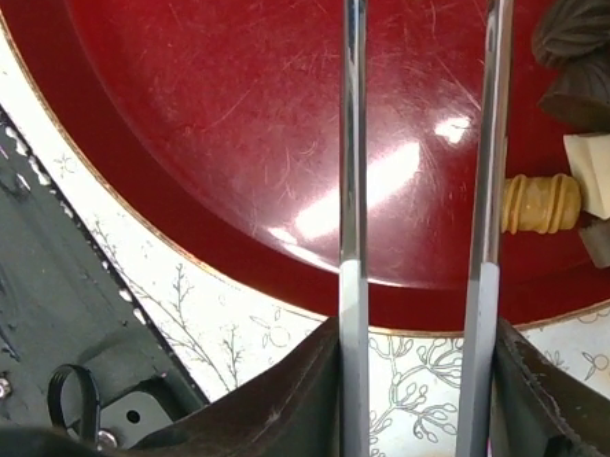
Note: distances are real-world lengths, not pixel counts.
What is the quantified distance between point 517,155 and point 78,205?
17.7 cm

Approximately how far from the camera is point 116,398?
0.894 ft

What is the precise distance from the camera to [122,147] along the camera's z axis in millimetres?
239

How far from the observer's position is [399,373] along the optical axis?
0.778ft

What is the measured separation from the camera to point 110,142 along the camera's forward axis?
0.237m

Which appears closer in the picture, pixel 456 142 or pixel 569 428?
pixel 569 428

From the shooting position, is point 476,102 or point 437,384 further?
point 437,384

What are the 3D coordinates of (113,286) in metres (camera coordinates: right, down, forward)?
(-0.078, 0.025, 0.266)

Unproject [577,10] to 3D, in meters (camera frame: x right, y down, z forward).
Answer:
(0.085, -0.069, 0.176)

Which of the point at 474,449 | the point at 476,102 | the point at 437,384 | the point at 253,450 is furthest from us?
the point at 437,384

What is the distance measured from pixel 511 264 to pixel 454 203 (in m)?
0.031

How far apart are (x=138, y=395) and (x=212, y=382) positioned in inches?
1.22

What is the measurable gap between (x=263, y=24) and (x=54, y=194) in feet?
0.369

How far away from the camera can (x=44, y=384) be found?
0.282 m

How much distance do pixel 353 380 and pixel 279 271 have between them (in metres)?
0.108

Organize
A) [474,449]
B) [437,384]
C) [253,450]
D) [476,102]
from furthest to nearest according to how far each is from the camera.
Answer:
1. [437,384]
2. [476,102]
3. [474,449]
4. [253,450]

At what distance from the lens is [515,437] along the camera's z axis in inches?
3.55

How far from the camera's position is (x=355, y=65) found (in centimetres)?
13.5

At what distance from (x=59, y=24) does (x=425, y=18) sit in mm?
134

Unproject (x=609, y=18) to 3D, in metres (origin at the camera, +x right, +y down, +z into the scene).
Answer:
(0.094, -0.066, 0.174)

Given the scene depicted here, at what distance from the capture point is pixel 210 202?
242 millimetres

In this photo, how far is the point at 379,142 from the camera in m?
0.219

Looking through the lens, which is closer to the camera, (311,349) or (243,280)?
(311,349)
